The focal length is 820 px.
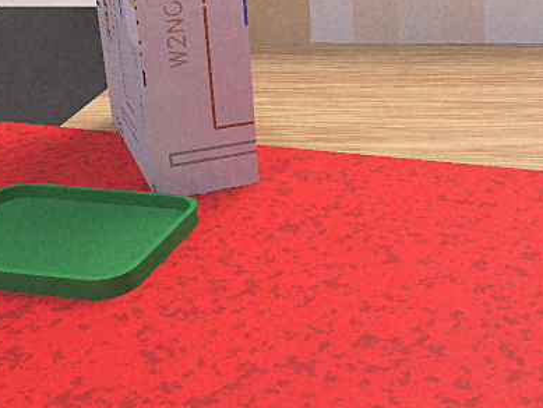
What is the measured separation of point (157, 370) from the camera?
0.353 metres

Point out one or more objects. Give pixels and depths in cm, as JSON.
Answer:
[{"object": "box", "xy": [173, 14], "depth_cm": 46.7}, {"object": "tray", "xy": [53, 241], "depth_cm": 46.3}]

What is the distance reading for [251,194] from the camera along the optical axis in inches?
20.03

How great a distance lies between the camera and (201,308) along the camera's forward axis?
39.4cm

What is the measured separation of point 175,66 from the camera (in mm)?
479

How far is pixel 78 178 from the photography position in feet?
1.809

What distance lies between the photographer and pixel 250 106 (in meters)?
0.502

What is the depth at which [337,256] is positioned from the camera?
429mm

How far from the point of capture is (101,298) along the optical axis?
1.339ft
